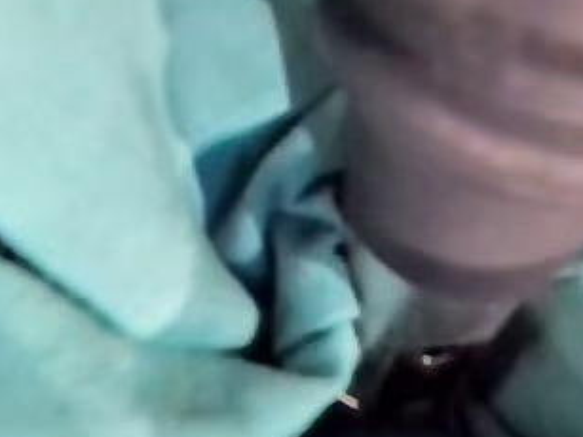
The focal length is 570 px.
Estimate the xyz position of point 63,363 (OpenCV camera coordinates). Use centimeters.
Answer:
(-2.6, 1.6, 6.9)

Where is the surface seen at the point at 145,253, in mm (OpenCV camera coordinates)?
(-18, 4, 73)

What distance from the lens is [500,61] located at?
0.06 meters

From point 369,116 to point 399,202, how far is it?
0.038 feet

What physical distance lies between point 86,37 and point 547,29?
0.167ft

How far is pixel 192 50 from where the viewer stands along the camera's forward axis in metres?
0.08

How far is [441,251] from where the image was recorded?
0.239 ft

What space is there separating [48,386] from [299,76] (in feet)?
0.17

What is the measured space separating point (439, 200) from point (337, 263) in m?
0.02

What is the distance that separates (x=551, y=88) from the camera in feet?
0.19

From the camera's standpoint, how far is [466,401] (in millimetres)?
89

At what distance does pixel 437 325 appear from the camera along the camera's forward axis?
0.09 metres

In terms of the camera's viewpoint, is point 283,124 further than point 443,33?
Yes

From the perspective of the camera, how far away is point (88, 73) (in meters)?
0.07

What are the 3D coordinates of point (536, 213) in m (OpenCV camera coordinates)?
(0.032, -0.001, 0.074)

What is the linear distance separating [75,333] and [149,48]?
36 millimetres

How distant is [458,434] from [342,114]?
1.99 inches

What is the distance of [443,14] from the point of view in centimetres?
6.3

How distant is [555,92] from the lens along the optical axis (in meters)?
0.06
